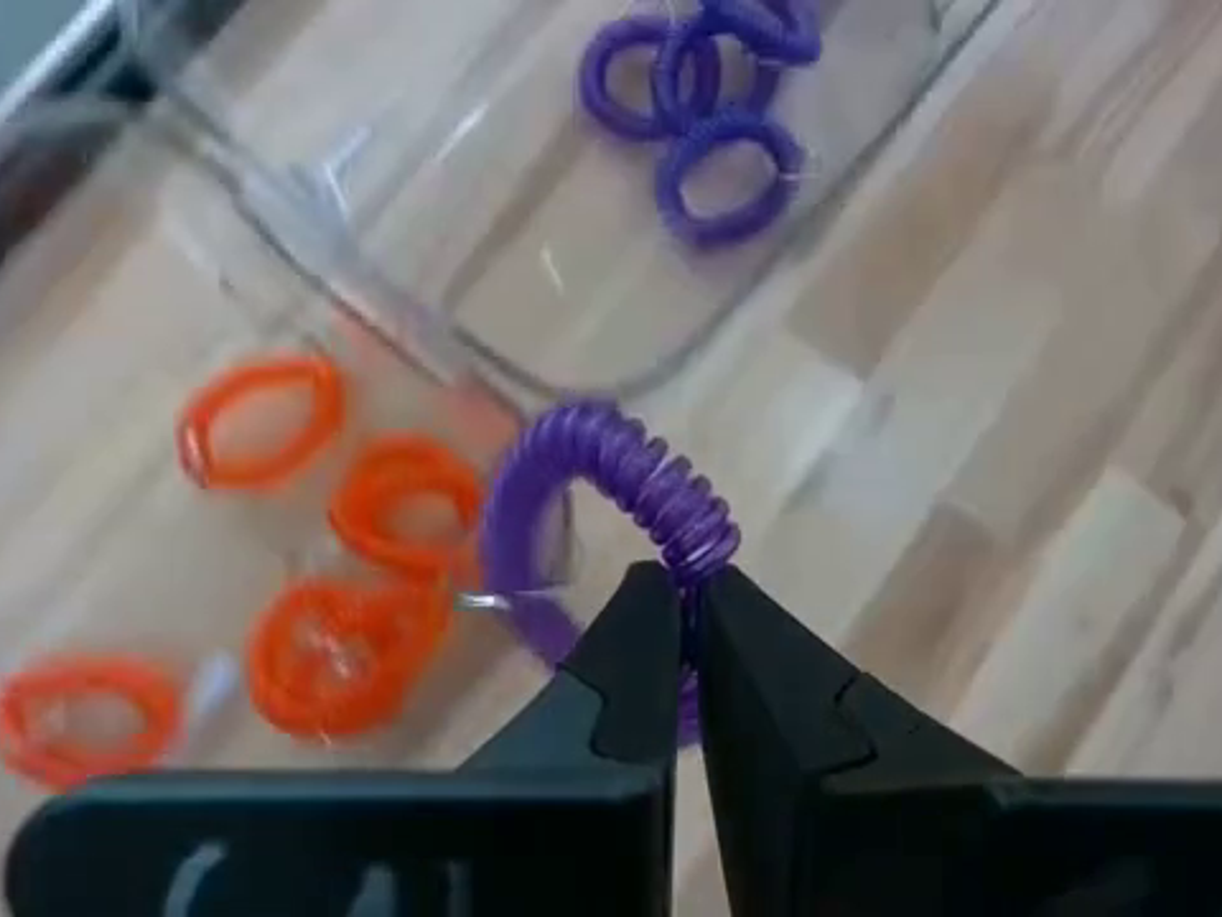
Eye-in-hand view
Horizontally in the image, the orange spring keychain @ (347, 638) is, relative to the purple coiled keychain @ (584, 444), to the left.
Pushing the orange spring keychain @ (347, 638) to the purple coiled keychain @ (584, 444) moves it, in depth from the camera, closer
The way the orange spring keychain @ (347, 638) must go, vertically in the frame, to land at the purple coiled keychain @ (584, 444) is up.
